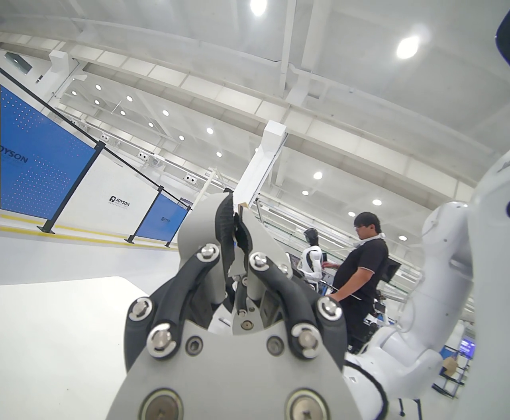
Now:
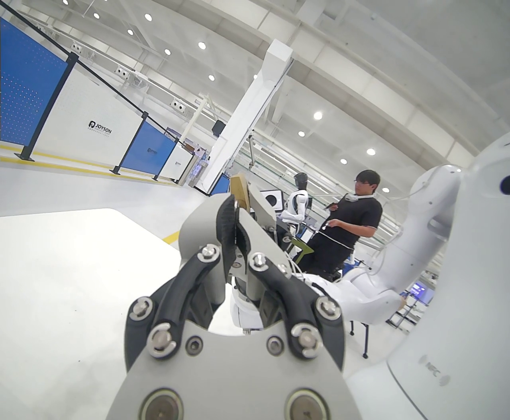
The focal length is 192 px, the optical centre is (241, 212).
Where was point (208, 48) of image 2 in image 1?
[215, 132]
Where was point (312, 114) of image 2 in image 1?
[313, 175]
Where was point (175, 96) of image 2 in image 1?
[188, 171]
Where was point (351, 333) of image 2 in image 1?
[401, 414]
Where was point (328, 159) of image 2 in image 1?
[335, 213]
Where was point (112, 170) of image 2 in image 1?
[127, 239]
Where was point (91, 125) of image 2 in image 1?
[111, 200]
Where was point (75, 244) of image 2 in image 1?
[78, 313]
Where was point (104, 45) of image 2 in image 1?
[128, 135]
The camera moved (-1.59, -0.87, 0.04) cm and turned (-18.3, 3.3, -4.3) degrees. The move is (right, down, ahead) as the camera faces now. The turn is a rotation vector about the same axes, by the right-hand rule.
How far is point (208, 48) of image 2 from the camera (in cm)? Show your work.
Match in image 1: (215, 132)
Lens distortion: too large to triangulate
Estimated depth ≈ 592.7 cm
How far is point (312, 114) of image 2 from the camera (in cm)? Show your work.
Match in image 1: (313, 175)
Lens distortion: small
With the camera's turn undone = (313, 175) rotated by (18.3, -3.3, 4.3) degrees = (313, 112)
Parallax in y = 112 − 114 = -2 px, too small to triangulate
Estimated depth ≈ 614.6 cm
